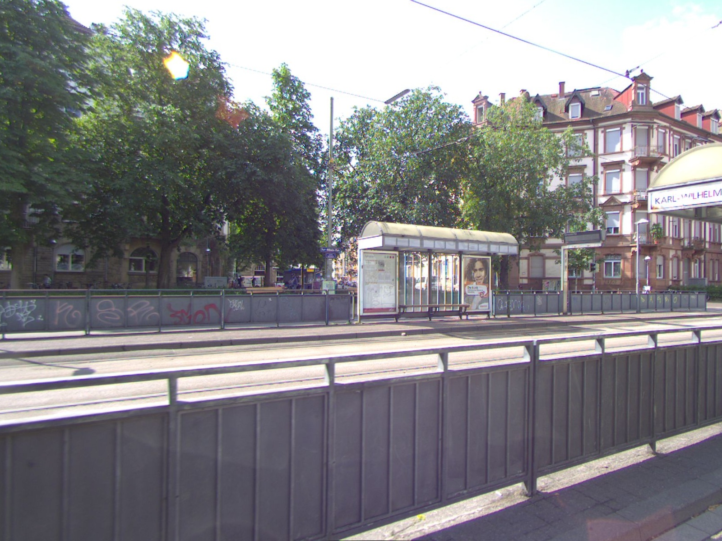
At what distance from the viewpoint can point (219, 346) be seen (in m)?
9.11

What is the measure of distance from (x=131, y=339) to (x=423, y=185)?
22.2 metres

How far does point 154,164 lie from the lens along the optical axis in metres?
19.1

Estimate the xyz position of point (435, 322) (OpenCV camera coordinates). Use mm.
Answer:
(2129, 1421, 12523)

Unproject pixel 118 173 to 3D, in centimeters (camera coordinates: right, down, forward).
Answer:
(-1062, -409, 1993)

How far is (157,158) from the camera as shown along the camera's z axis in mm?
18429

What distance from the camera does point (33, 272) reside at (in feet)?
103

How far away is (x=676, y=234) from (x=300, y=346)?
4475 centimetres

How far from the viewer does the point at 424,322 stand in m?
12.5

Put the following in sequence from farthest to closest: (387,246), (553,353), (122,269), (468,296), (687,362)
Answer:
(122,269), (468,296), (387,246), (553,353), (687,362)

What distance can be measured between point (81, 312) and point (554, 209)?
25.2 meters

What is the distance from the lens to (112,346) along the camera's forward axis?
850 centimetres

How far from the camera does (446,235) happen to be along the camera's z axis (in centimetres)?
1312

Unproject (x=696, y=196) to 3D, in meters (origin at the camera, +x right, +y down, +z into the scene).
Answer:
(4.10, -0.87, 5.29)

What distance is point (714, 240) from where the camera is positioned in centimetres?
4445

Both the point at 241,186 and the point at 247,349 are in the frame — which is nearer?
the point at 247,349

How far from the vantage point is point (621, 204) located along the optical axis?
38.8 meters

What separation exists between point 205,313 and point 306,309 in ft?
8.60

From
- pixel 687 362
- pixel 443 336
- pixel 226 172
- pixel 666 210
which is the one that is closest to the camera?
pixel 687 362

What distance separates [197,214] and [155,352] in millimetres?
15847

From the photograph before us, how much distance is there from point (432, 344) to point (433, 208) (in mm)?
14659

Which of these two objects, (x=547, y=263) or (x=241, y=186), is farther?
(x=547, y=263)
